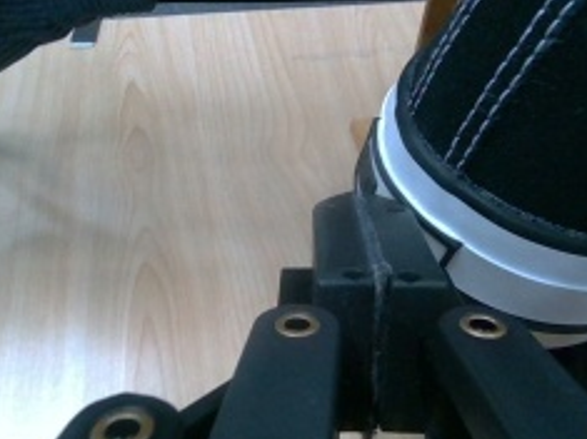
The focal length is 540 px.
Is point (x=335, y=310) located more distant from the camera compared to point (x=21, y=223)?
no
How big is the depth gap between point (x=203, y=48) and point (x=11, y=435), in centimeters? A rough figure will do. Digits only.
21
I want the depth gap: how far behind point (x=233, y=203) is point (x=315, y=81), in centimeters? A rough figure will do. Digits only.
9
